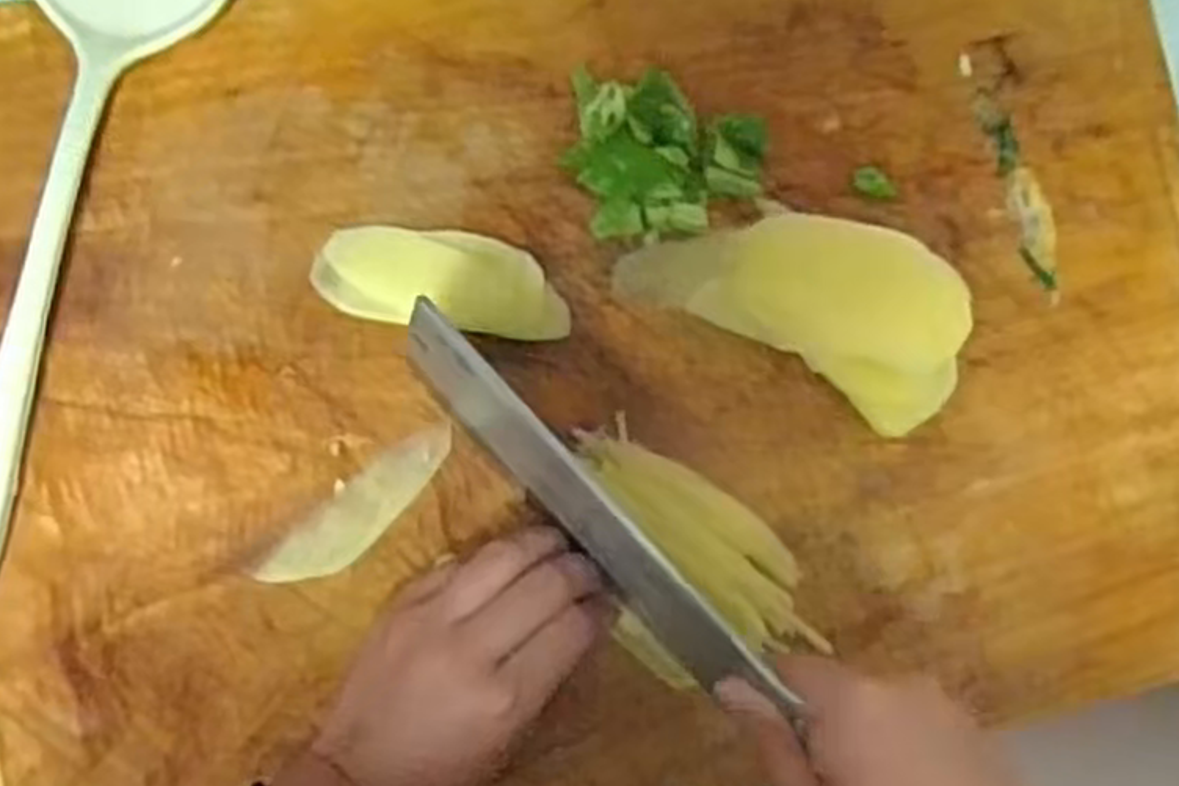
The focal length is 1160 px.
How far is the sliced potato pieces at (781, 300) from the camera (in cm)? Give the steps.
Edge pixels: (626, 254), (935, 415)
Actual size ≈ 14.4 cm
Apparent size = sqrt((935 - 626)^2 + (415 - 254)^2) = 348 px
Distance = focal length * actual size / apparent size = 1160 * 14.4 / 348 = 48.0 cm
